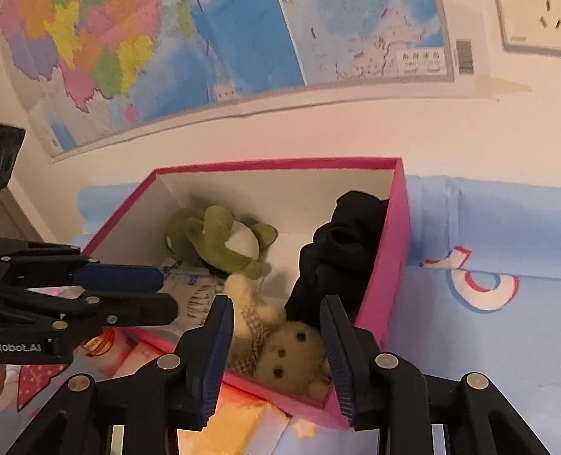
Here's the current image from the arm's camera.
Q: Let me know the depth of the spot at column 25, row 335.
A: I'd say 0.083 metres.
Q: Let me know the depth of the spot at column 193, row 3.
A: I'd say 0.238 metres.
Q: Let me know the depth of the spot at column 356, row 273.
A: I'd say 0.168 metres.
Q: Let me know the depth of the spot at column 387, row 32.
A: I'd say 0.196 metres.
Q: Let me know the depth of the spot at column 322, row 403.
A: I'd say 0.112 metres.
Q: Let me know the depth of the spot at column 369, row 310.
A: I'd say 0.143 metres.
